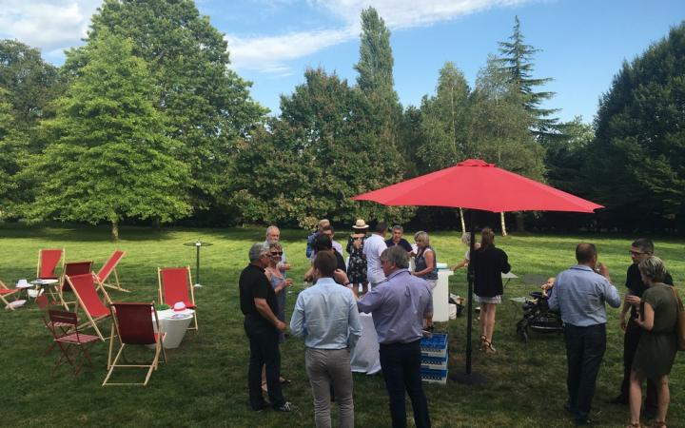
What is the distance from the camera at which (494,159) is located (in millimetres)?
29625

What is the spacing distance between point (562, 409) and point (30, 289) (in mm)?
10691

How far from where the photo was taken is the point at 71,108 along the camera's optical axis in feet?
84.3

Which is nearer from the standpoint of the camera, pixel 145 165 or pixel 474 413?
pixel 474 413

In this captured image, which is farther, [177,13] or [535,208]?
[177,13]

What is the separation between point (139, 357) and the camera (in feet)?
22.0

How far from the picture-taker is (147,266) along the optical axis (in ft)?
51.1

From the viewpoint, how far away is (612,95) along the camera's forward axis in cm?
3397

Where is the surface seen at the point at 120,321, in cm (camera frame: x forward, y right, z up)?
(575, -278, -134)

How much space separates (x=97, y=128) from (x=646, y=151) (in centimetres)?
3302

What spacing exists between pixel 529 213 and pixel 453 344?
1167 inches

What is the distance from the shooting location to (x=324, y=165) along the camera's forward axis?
26.5 meters

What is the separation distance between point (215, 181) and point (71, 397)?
26534 millimetres

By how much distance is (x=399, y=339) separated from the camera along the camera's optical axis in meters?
3.90

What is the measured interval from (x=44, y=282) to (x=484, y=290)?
8761 mm

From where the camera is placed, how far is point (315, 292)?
3.82 meters

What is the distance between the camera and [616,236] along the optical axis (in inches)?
1233

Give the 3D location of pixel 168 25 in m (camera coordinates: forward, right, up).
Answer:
(32.25, -12.17, 13.24)

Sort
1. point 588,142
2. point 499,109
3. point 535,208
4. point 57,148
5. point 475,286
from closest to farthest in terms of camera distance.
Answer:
point 535,208, point 475,286, point 57,148, point 499,109, point 588,142

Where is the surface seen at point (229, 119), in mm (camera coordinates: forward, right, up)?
(33719, -8262, 6937)

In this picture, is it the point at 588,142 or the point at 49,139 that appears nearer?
the point at 49,139

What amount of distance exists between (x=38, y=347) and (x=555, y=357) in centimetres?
781

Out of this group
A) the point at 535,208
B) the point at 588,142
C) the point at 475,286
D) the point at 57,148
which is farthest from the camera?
the point at 588,142
